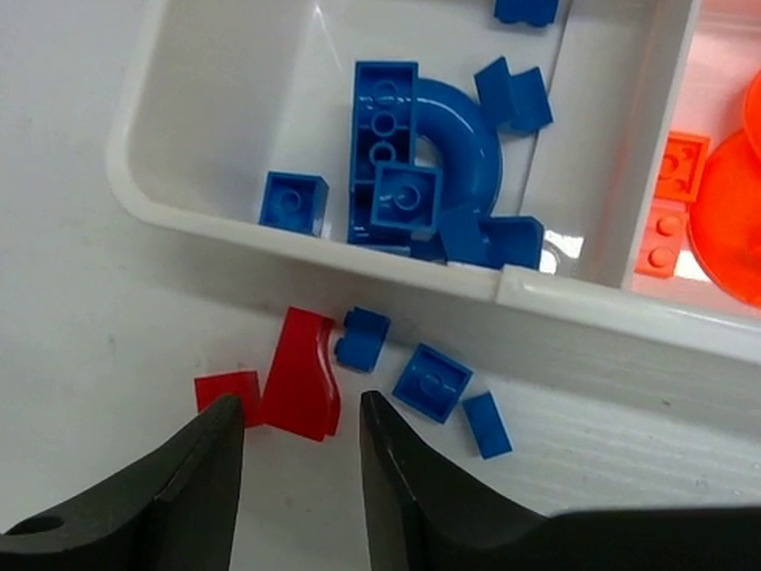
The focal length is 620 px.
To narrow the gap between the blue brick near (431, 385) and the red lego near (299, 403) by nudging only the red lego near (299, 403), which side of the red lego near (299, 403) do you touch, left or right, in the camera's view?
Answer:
left
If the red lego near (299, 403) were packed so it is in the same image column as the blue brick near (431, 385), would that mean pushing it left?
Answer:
no
